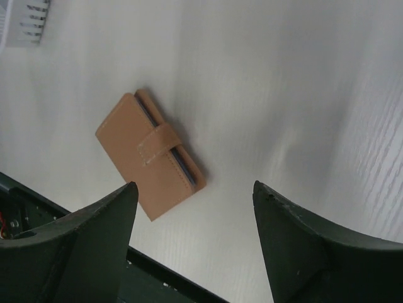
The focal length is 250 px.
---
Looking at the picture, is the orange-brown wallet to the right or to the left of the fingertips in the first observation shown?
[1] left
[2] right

1

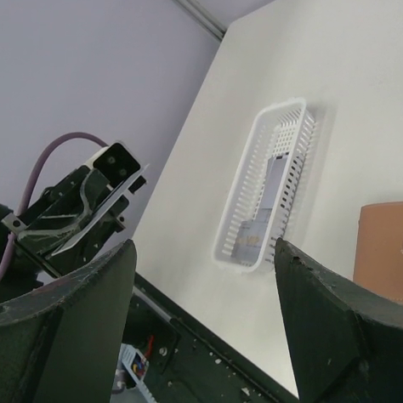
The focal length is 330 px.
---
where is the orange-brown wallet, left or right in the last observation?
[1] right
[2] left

1

